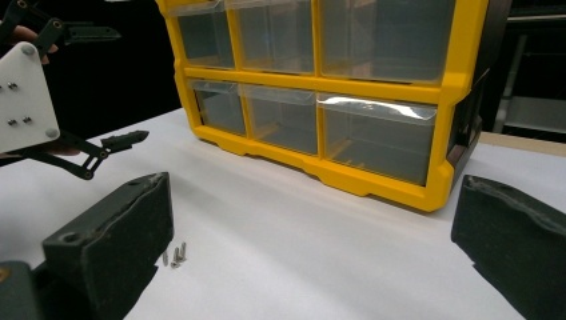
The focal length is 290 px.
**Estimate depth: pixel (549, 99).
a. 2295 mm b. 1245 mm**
b.

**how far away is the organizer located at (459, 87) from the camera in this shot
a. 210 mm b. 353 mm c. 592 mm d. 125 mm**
a.

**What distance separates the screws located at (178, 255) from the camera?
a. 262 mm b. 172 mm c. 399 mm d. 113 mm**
a.

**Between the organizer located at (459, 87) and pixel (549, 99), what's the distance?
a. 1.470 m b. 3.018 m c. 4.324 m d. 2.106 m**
a.

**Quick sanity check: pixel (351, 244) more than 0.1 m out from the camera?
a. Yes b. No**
a.

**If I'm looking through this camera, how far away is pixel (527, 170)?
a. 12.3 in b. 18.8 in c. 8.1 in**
a.

